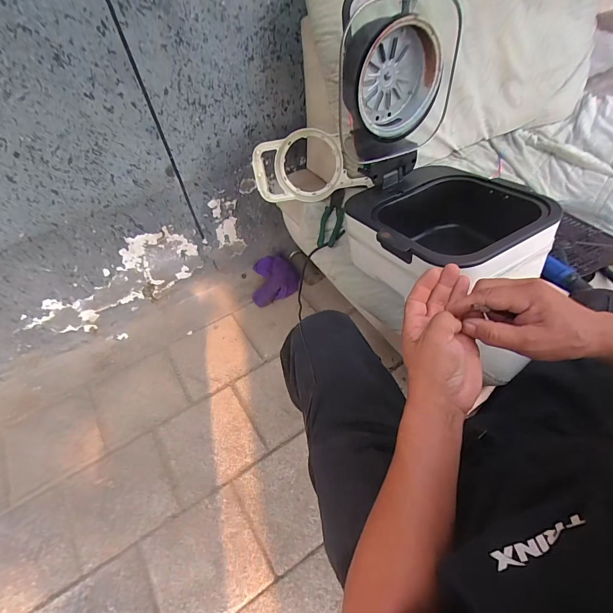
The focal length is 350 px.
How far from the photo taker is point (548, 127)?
109.6 cm

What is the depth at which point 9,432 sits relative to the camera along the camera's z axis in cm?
102.7

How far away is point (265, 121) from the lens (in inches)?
39.33

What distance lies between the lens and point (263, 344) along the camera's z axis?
3.912ft

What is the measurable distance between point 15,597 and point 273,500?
60.3 centimetres

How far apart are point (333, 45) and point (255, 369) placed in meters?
0.879

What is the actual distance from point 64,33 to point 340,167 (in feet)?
2.004

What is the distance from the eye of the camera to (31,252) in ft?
2.949

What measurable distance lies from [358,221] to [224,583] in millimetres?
839

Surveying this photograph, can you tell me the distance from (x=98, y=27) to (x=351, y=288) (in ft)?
2.380

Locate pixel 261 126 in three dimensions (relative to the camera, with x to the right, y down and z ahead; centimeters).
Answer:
(-12.7, -51.1, 100.3)

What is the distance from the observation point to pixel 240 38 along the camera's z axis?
817 millimetres

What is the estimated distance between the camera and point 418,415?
0.369 meters

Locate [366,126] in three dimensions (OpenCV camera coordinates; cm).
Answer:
(11.2, -33.2, 65.2)

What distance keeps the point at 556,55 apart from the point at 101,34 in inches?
48.19

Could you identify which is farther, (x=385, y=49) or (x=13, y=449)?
(x=13, y=449)

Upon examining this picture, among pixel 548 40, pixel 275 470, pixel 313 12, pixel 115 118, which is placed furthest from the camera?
pixel 548 40

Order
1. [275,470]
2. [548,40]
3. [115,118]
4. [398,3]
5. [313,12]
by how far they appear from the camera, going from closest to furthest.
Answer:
[398,3], [313,12], [115,118], [275,470], [548,40]

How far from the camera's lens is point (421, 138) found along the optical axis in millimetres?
769

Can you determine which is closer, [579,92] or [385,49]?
[385,49]

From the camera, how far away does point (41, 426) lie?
3.379 ft

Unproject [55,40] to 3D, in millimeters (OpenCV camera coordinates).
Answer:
(-475, -503, 667)

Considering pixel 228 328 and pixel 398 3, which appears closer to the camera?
pixel 398 3
